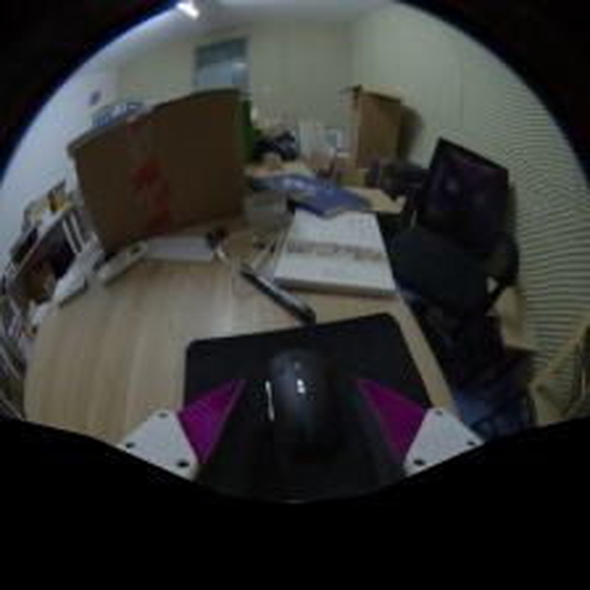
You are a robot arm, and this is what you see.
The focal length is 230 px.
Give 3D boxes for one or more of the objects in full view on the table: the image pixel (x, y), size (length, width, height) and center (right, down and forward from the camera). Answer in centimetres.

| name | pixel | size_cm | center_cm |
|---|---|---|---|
| black marker pen | [298, 309] | [13.6, 1.6, 1.7] | [-3.0, 0.0, 30.9] |

